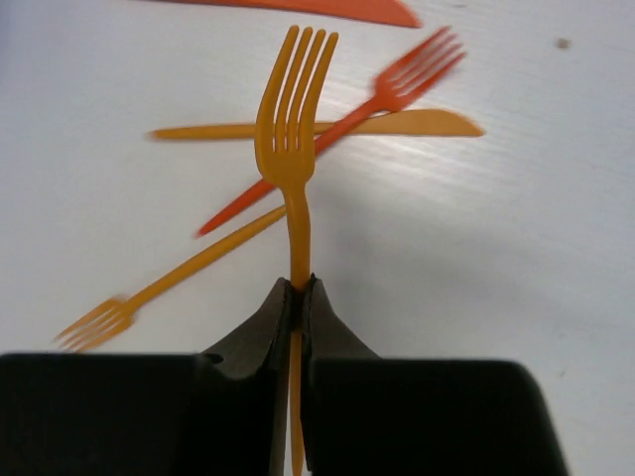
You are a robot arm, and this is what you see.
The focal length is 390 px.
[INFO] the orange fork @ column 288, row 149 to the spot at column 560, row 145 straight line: 6.1 in
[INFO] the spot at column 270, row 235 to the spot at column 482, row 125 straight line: 5.2 in
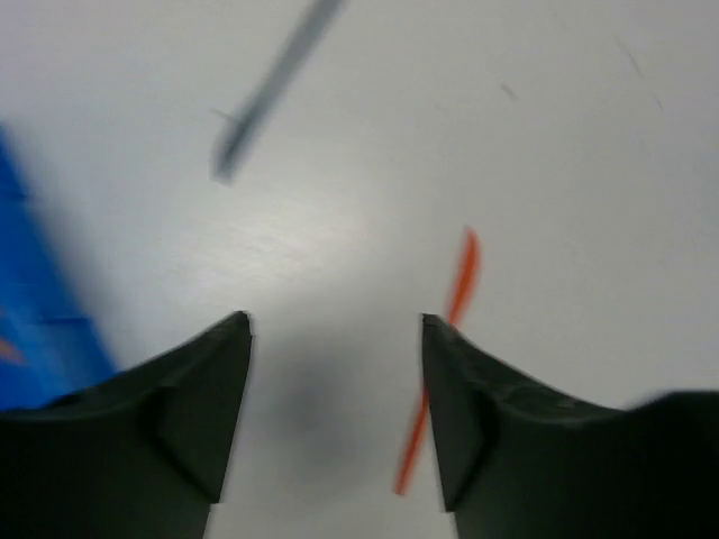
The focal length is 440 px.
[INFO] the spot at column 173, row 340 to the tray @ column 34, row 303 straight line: 3.1 in
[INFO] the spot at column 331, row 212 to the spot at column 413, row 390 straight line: 5.2 in
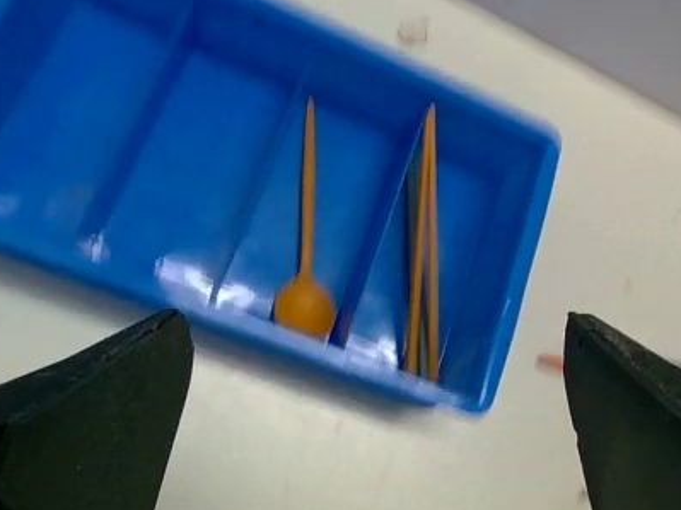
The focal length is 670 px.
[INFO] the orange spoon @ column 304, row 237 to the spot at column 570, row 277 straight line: 8.3 in
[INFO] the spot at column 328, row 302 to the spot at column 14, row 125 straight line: 9.0 in
